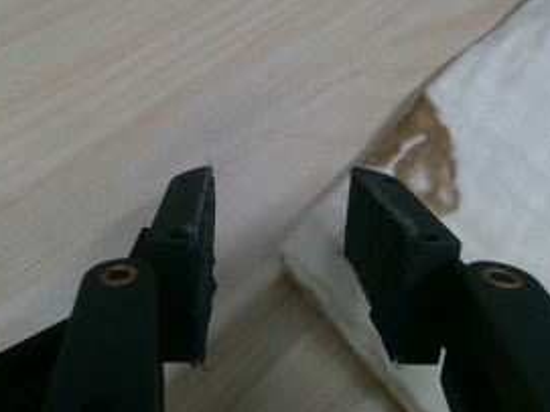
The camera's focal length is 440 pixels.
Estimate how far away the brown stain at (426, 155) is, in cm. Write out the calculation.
Real size: about 2.3 cm
Edges: (395, 128), (455, 180)
Size in pixels = sqrt((455 - 395)^2 + (180 - 128)^2) = 79 px
Depth = focal length * real size / size in pixels = 440 * 2.3 / 79 = 12.8 cm
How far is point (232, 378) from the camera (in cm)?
10.6
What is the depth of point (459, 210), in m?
0.128
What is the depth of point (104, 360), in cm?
5.3
